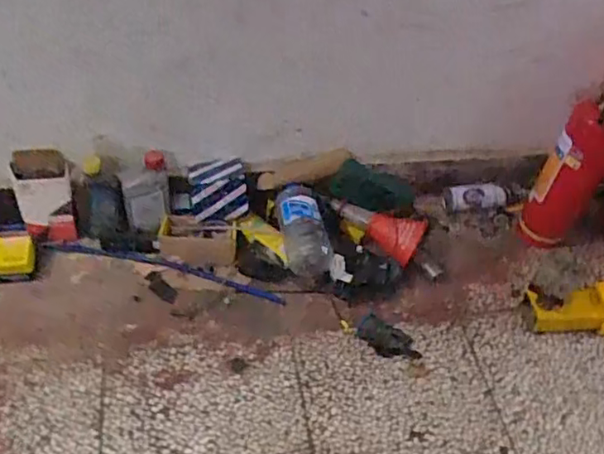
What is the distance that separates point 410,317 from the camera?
1299 millimetres

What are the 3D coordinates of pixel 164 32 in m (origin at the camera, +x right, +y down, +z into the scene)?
(-0.248, -0.349, 1.109)

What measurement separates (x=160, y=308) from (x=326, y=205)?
1.385 ft

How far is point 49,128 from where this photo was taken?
128.5 centimetres

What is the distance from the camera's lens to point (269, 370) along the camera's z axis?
1224 millimetres

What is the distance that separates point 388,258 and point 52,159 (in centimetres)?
75.6

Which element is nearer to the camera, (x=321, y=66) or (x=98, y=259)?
(x=321, y=66)

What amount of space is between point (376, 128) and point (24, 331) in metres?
0.874

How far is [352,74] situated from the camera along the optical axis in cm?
120.8

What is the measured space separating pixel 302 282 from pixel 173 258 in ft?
0.964

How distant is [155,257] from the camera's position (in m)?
1.364

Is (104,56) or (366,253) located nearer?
(104,56)

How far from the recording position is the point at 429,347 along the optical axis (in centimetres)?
127.4

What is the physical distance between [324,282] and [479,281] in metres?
0.354

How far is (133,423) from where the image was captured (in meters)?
1.143

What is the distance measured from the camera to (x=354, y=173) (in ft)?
4.771

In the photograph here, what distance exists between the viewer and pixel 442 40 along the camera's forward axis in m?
1.178

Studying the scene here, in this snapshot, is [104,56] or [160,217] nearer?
[104,56]

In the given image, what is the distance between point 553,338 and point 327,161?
2.042 feet

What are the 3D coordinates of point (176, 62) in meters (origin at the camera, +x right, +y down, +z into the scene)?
(-0.235, -0.308, 1.155)

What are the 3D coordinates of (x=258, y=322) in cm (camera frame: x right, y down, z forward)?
(-9.4, 20.8, 133.9)
